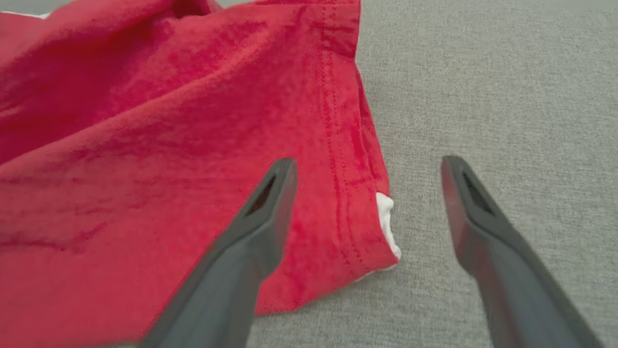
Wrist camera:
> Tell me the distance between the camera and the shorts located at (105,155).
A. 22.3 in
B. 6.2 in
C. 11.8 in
B
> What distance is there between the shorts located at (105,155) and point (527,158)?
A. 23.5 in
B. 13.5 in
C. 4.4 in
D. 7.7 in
D
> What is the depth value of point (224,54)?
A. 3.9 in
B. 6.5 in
B
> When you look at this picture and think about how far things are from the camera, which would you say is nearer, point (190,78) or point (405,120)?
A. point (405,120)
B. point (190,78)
B
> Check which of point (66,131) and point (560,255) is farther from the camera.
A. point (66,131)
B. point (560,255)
A
